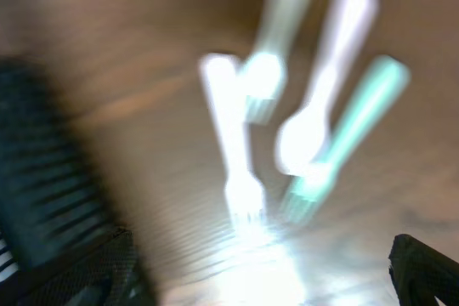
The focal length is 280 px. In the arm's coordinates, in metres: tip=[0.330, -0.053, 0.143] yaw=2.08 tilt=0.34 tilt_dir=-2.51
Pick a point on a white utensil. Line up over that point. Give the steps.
White utensil: at (244, 190)
Going straight down, the gripper lands at: (268, 175)
Gap right in the picture ≈ -0.020 m
Gap up in the picture ≈ -0.014 m
Picture right, in the arm's axes = (cos(yaw), sin(yaw)) = (cos(2.08), sin(2.08)) = (-0.487, 0.873)
Picture up, in the arm's axes = (-sin(yaw), cos(yaw)) = (-0.873, -0.487)
Move = gap right × picture right + gap up × picture up = -0.020 × (-0.487, 0.873) + (-0.014) × (-0.873, -0.487) = (0.022, -0.011) m
New position = tip + move = (0.330, -0.053) + (0.022, -0.011) = (0.352, -0.064) m
Length of the move = √(0.022² + (-0.011)²) = 0.025 m
Already lined up (within 0.02 m)? 0.025 ≥ 0.02, so no
